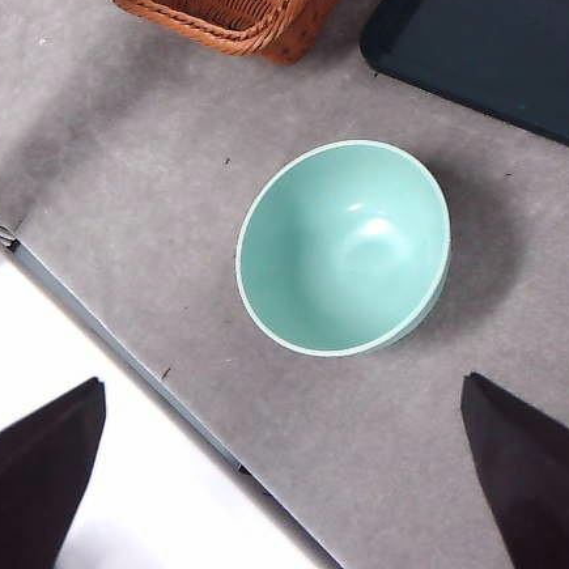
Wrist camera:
Before grasping, in my camera's picture, do I need to go up or down to point straight at the dark tray at (561, 33)? Answer in JSON.
Answer:
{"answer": "up"}
Along the approach axis only, how far from the fingertips to the dark tray at (561, 33)? I need it in centimeters. Answer in JSON.
Answer:
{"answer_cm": 26.3}
Which way, and how far, should the hand shift sideways to be centered on the dark tray at (561, 33)? I need it in centimeters. Answer in JSON. Count left as positive.
Answer:
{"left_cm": -16.1}
